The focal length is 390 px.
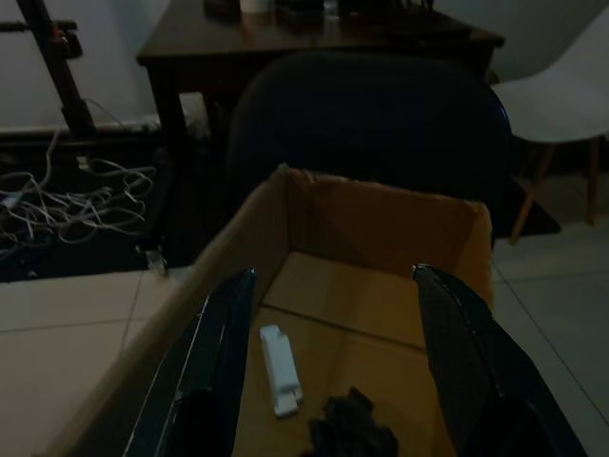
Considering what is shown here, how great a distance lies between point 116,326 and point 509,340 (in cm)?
110.8

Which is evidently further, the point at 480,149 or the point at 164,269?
the point at 164,269

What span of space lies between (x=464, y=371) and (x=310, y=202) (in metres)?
0.53

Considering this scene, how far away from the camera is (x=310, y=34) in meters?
0.78

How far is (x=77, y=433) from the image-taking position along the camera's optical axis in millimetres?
288

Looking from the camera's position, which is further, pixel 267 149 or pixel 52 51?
pixel 52 51

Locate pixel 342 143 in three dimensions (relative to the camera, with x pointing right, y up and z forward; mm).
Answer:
(53, 118, 566)

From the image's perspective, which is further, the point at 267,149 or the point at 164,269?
the point at 164,269

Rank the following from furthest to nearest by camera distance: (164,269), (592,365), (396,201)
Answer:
1. (164,269)
2. (592,365)
3. (396,201)

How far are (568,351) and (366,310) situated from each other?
0.70 meters

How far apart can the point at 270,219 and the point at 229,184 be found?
0.311 feet

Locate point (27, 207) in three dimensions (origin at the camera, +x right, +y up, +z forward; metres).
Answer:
(-0.975, 0.064, 1.369)

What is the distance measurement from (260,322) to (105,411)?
0.27 meters

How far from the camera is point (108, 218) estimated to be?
134.5 centimetres

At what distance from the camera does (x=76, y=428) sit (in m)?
0.29

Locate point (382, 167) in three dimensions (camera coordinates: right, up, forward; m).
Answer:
(0.110, 0.083, 0.560)

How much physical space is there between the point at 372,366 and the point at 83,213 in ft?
4.02

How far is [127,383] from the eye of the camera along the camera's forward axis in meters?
0.33

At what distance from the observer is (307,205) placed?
606 millimetres

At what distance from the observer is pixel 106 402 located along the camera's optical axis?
309 mm

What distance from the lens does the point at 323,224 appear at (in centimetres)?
62.2

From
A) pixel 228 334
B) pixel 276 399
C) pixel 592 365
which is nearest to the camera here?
pixel 228 334

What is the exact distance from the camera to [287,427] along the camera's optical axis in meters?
0.45
